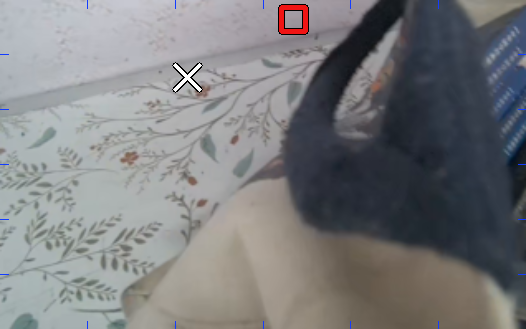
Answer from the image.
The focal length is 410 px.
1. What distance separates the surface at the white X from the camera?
Approximately 0.443 meters
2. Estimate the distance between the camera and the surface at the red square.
Approximately 0.456 meters
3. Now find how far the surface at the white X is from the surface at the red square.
Approximately 0.134 meters
